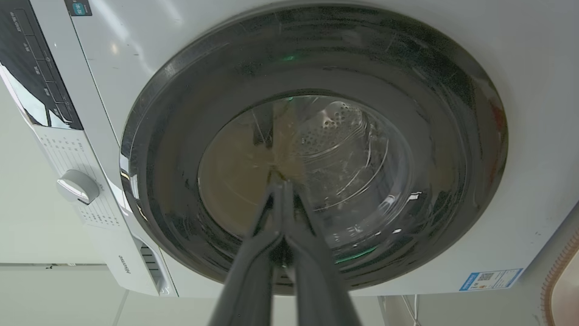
The estimated depth of the spot at pixel (33, 19) from the camera is 11.9 inches.
The z-distance from the camera to the spot at pixel (387, 148) is 17.6 inches.
The depth of the spot at pixel (282, 82) is 12.7 inches.
Between the spot at pixel (574, 257) and the spot at pixel (95, 206), the more distant from the lens is the spot at pixel (95, 206).
The estimated depth of the spot at pixel (313, 141) from the camera is 17.8 inches.
The distance from the camera to the spot at pixel (531, 144) is 16.8 inches.
